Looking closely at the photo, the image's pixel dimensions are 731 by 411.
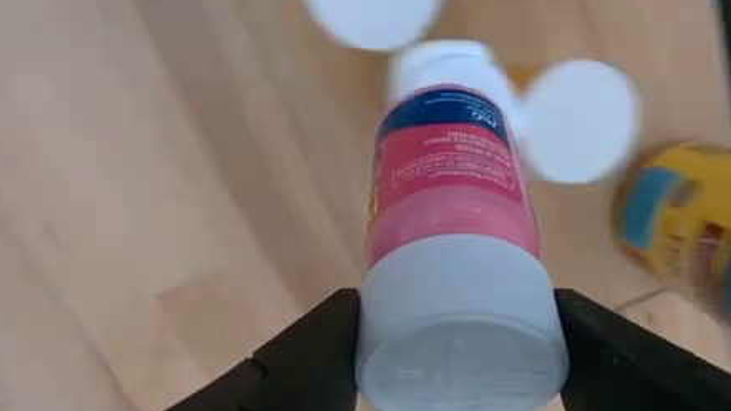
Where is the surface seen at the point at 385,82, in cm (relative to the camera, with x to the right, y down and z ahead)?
(1.1, -6.6, 29.1)

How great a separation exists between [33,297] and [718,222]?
1.136 ft

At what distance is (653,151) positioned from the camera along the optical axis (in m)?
0.262

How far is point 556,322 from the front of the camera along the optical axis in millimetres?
89

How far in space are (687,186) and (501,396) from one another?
0.575 feet

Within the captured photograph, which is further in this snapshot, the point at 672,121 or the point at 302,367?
the point at 672,121

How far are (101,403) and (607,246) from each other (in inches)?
12.15

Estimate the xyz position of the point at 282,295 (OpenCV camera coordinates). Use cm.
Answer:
(-4.8, 5.3, 32.0)

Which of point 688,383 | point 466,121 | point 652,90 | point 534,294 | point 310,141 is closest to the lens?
point 688,383

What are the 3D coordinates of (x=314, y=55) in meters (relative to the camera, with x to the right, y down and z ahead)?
(-0.026, -0.078, 0.286)

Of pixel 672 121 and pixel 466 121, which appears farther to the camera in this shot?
pixel 672 121

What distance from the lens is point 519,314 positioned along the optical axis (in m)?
0.085

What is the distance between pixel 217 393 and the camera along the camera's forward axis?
0.214ft

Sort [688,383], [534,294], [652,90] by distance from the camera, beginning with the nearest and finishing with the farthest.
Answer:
1. [688,383]
2. [534,294]
3. [652,90]

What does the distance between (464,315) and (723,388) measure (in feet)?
0.118

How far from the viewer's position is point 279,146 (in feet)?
0.978

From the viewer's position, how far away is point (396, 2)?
0.178 metres

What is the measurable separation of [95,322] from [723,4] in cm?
37.6

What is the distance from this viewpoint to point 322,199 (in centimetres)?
30.6

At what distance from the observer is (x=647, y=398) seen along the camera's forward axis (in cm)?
6.7

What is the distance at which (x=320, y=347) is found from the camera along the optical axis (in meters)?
0.078

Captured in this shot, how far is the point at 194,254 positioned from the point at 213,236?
0.015m

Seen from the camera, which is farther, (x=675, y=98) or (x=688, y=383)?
(x=675, y=98)
